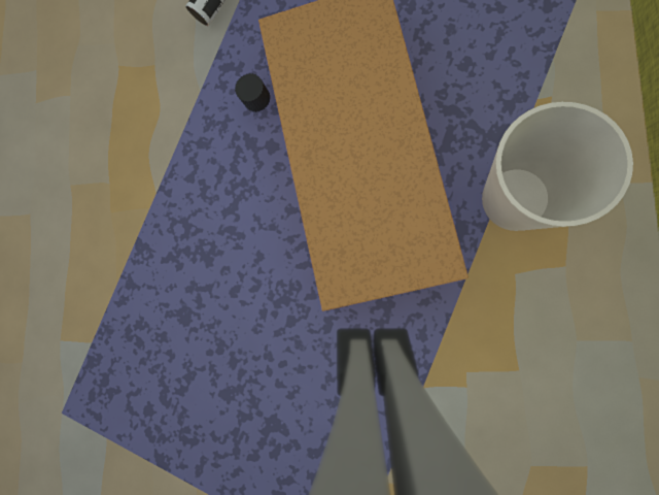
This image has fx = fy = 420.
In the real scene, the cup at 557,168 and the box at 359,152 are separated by fifteen centimetres, point to point.
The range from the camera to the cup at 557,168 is thirty-three centimetres.
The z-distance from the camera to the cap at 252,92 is thirty-eight centimetres.
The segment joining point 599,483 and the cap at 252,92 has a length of forty-four centimetres.
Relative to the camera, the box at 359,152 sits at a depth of thirty-four centimetres.
